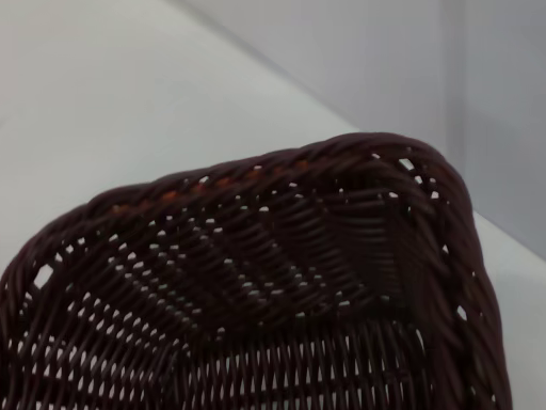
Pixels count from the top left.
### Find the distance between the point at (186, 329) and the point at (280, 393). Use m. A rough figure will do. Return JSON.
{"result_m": 0.07}

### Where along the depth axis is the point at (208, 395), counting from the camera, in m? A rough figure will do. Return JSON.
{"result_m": 0.40}

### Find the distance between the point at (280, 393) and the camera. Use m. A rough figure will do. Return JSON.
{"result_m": 0.39}

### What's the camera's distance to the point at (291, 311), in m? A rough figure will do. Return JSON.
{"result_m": 0.41}

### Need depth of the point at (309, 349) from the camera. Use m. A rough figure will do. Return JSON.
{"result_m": 0.40}

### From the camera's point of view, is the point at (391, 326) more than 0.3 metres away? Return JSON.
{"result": true}

